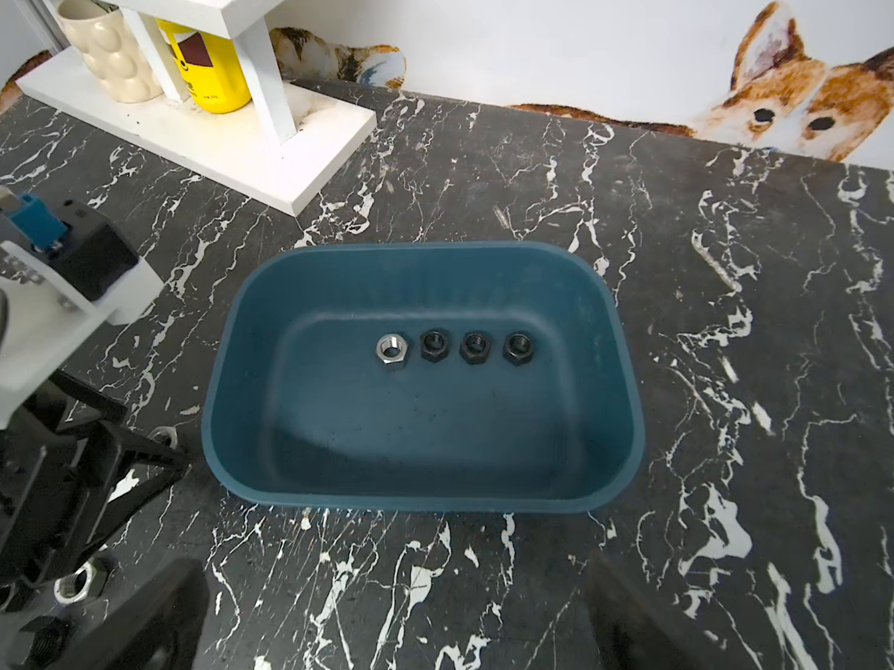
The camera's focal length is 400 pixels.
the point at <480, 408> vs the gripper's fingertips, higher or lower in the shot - Higher.
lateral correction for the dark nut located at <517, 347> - Right.
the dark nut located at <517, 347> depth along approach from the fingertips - 0.21 m.
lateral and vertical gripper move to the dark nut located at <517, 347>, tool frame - 0.09 m right, 0.05 m down.
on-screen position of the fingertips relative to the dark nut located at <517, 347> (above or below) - Below.
